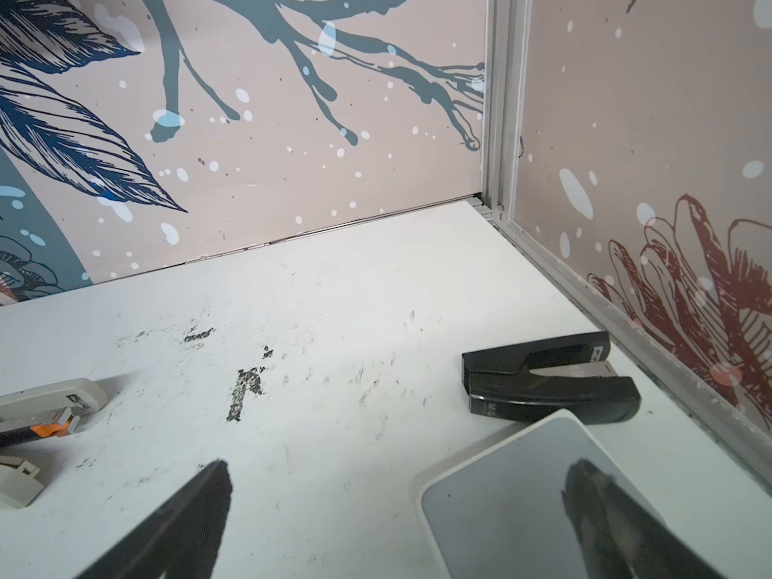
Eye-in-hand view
If each half of the frame held a separate inventory, which half's inventory, right or left, would be missing the black stapler at 546,384?
[a] right
[b] left
b
Hit the black stapler at 546,384 from its left side, as seen in the image: would it move toward the picture's middle?
[a] no
[b] yes
a
